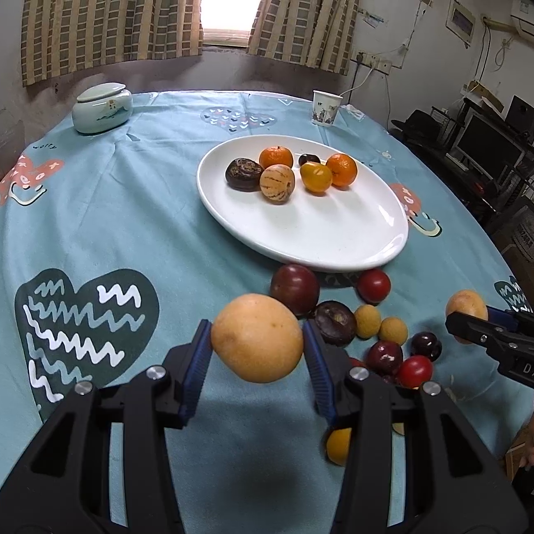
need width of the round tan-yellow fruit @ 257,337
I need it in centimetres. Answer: 4.3 cm.
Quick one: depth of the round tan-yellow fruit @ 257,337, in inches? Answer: 4.0 in.
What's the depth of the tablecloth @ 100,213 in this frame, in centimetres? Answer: 24.3 cm.
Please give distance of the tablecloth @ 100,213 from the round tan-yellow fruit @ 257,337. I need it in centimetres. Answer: 24.1 cm.
